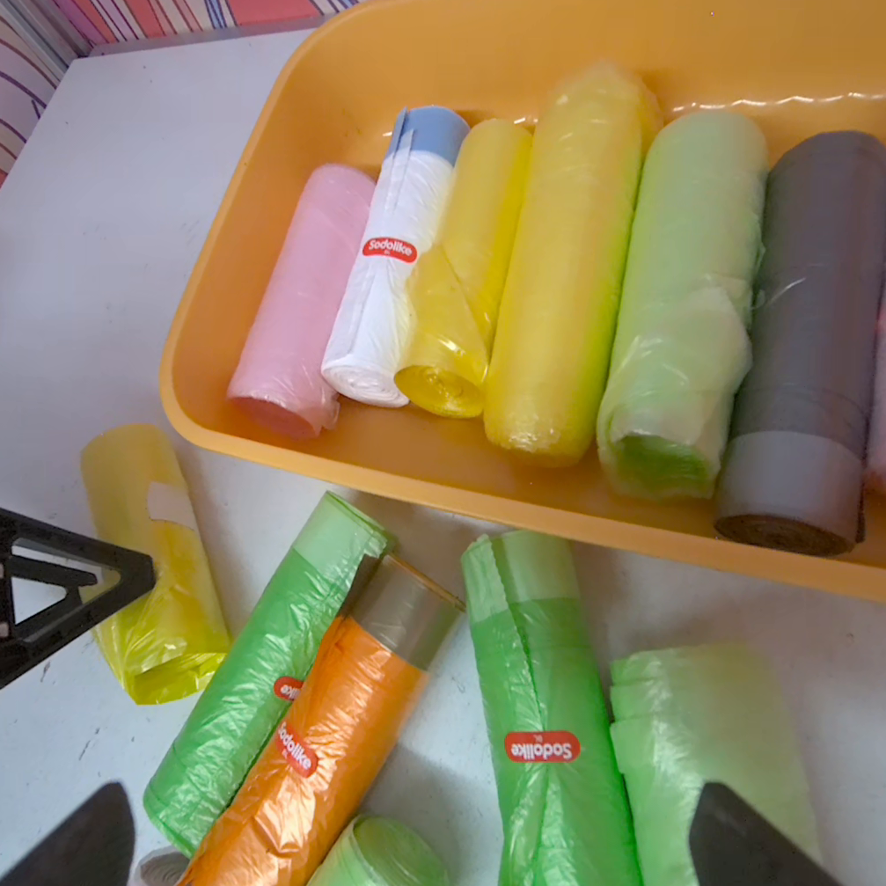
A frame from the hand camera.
[request] Were the photo reflected across its horizontal midline, where would the orange roll at (265, 845) end up, right or left?
A. right
B. left
[reply] B
[request] In image coordinates where x increases rightward, what sign, negative or positive, does the horizontal displacement from the orange roll at (265, 845) to the pale green roll at (681, 340) have?
A. negative
B. positive
[reply] B
